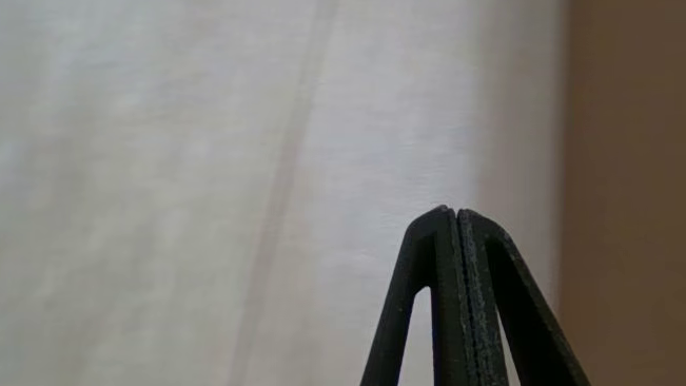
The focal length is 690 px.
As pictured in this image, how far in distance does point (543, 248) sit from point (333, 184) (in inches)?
4.22

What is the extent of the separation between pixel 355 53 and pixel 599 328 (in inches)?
6.24

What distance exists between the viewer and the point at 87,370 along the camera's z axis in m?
0.282

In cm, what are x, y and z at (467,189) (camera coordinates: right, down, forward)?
(5.8, -0.1, 32.0)

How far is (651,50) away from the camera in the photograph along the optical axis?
0.848 feet

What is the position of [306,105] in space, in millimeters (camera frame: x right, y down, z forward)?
(-15, -36, 294)

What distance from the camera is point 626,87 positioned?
272 mm

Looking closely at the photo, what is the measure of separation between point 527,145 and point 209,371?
0.179 meters

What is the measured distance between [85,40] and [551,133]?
20.4cm

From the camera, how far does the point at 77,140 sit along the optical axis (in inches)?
10.58

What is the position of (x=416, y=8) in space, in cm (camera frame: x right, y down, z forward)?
(3.2, -7.8, 30.3)

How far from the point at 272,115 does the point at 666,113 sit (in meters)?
0.155

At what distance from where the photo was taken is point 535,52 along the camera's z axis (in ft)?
1.046

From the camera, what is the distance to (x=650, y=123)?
26.0 cm

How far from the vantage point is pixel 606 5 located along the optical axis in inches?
11.10

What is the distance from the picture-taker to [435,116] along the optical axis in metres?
0.312

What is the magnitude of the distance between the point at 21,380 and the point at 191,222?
3.56 inches

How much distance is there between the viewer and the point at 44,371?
0.906 feet
